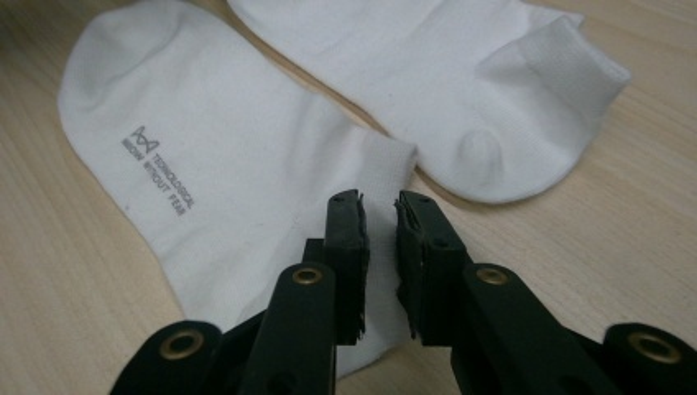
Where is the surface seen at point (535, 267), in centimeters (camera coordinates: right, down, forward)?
(5.8, 2.2, 11.0)

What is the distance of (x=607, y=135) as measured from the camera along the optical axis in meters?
0.13

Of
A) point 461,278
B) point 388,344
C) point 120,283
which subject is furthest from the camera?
point 120,283

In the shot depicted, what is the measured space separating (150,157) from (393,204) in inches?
3.96

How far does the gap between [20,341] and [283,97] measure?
12.1 cm

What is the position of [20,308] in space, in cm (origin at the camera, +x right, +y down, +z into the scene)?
(-10.9, 3.7, 11.8)

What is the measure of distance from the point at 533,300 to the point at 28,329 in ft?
0.48

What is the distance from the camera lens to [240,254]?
12.0 cm

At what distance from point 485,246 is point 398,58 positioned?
0.279 feet

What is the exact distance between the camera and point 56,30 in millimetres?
176

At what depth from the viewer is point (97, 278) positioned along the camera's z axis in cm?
12.1

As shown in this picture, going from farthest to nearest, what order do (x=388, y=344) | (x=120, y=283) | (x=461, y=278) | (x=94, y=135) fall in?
(x=94, y=135), (x=120, y=283), (x=388, y=344), (x=461, y=278)

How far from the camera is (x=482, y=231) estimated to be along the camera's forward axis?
0.12m

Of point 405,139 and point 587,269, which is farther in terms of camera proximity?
point 405,139

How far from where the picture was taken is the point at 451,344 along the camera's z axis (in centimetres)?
7.2

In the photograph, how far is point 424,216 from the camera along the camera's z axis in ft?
0.28

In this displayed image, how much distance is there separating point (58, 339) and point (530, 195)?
16.1 cm

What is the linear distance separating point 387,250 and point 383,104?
69mm

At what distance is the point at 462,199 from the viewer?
0.399 ft

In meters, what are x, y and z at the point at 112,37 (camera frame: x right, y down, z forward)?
(-0.113, -0.077, 0.169)

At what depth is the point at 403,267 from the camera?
8.6 centimetres

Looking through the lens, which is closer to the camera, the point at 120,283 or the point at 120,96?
the point at 120,283

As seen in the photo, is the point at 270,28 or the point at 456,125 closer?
the point at 456,125
